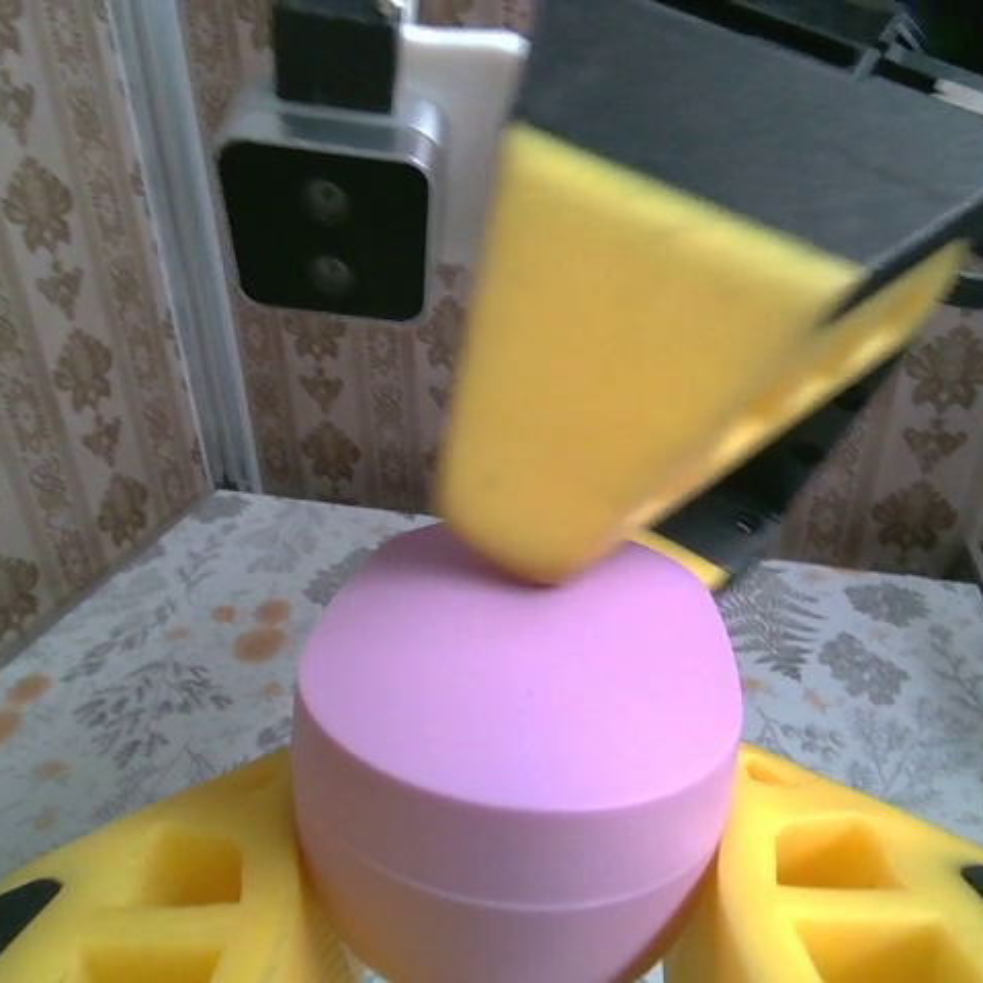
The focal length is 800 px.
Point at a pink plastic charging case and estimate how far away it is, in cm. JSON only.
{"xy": [515, 748], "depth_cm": 5.6}
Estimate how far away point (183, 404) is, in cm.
81.0
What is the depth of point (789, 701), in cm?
53.1
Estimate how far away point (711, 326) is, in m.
0.066
